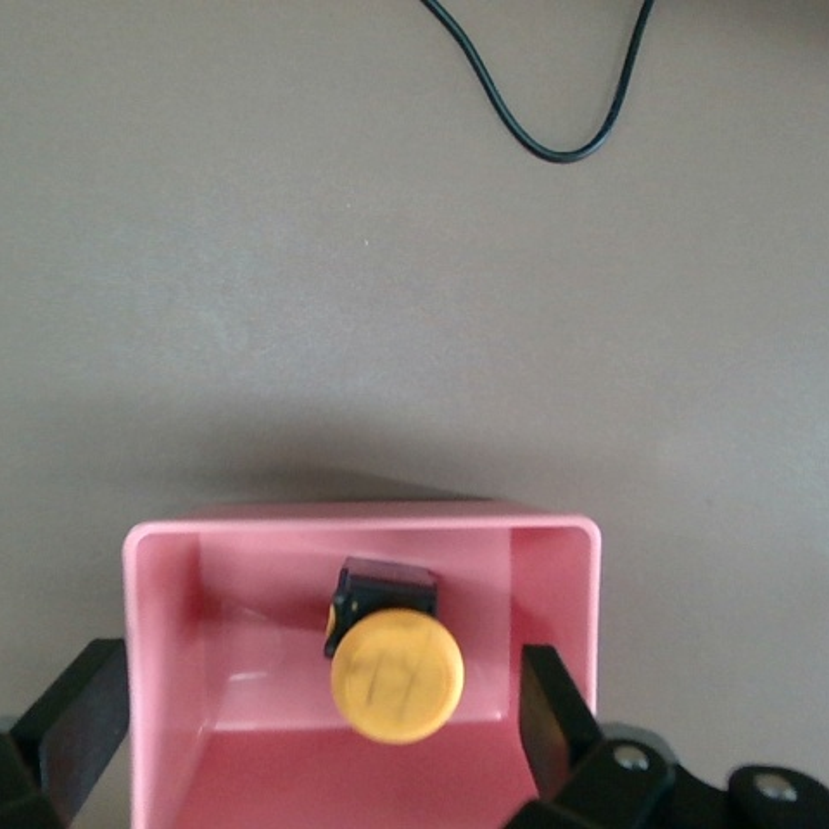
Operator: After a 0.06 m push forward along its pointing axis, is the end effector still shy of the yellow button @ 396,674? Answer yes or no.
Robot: no
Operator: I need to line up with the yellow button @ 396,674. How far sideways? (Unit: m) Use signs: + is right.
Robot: 0.017
